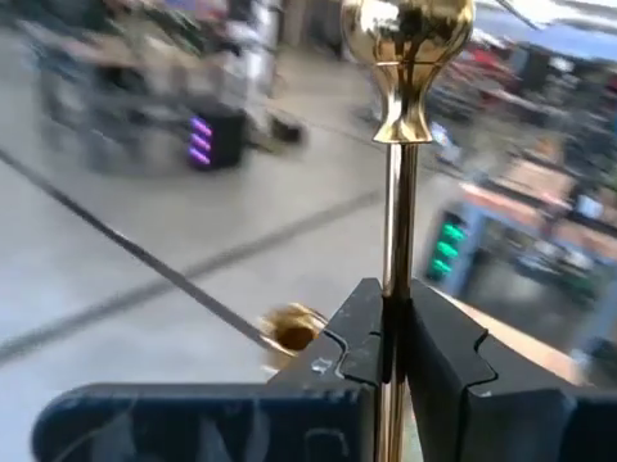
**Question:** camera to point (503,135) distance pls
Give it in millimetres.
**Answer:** The camera is 4235 mm from point (503,135).

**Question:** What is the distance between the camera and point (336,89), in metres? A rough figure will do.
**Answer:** 5.65 m or so.

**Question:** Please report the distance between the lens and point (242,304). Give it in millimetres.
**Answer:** Close to 2076 mm.

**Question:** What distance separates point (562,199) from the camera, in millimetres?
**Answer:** Roughly 1558 mm.

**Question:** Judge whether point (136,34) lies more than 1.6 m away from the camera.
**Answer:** Yep.

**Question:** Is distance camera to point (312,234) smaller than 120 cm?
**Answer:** Nope.

